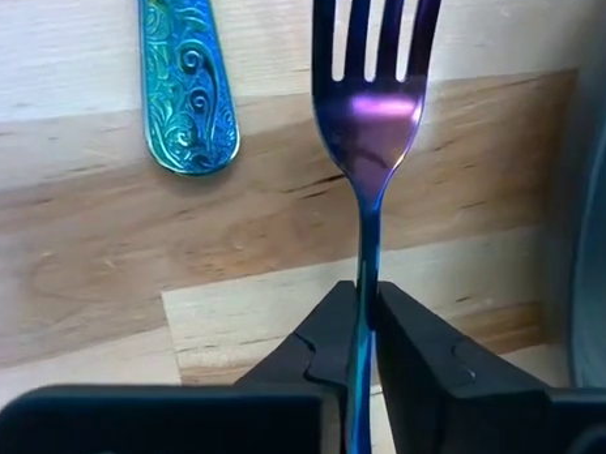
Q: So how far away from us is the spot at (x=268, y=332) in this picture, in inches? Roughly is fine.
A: About 5 in
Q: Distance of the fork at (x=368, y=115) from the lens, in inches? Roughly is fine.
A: About 4 in
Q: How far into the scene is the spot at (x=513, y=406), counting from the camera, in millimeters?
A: About 37 mm
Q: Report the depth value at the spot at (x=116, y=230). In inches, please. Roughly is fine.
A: About 4 in
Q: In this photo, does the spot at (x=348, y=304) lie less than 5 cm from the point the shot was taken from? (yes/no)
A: No
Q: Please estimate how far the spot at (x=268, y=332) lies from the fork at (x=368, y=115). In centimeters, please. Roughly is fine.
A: About 6 cm
